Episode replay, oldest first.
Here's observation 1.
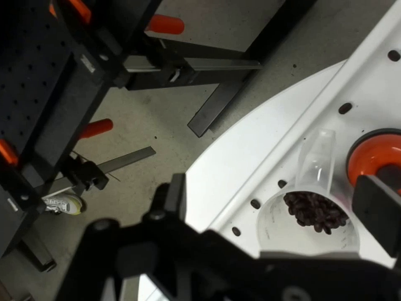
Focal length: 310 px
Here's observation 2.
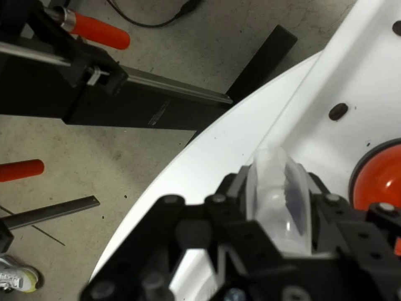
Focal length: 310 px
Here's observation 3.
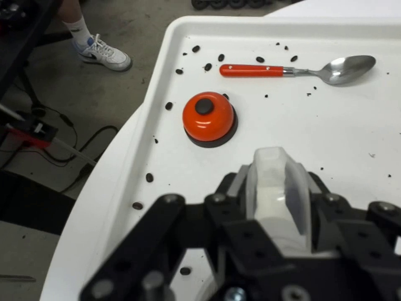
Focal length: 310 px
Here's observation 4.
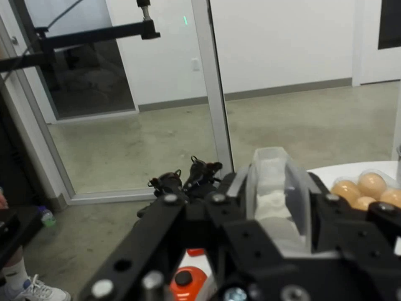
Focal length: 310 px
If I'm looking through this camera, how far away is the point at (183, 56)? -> About 2173 mm
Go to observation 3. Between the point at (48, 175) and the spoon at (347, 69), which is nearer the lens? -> The spoon at (347, 69)
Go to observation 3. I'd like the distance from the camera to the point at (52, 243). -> About 1159 mm
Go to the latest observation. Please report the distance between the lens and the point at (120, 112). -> About 3346 mm
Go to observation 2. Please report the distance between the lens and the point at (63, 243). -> About 1300 mm
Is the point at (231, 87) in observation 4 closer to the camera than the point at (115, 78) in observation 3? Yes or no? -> No
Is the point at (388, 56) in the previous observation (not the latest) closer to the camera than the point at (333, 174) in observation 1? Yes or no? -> No
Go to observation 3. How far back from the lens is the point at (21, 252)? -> About 1175 mm
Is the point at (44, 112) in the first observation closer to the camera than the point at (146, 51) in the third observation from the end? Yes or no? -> Yes
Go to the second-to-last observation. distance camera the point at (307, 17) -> About 410 mm
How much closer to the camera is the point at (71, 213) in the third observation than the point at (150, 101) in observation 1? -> 865 mm
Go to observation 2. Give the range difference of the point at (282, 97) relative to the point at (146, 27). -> About -845 mm
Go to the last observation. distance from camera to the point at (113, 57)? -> About 3043 mm
